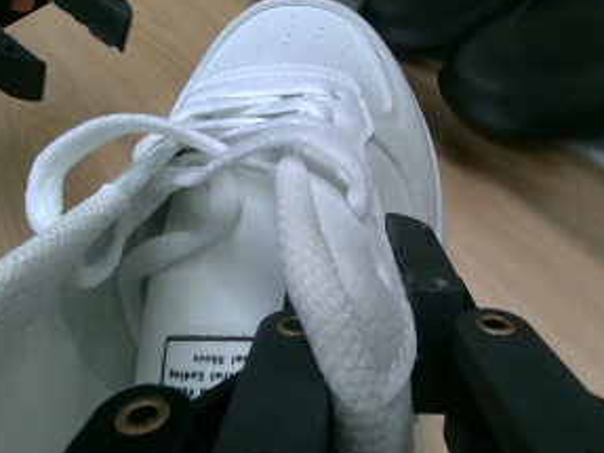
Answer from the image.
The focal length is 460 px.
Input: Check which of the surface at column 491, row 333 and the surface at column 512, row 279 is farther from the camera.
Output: The surface at column 512, row 279
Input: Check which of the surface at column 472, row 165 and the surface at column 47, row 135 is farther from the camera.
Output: The surface at column 47, row 135
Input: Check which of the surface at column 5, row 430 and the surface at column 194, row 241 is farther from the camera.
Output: The surface at column 194, row 241
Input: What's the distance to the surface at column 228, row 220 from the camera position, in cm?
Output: 11.2 cm
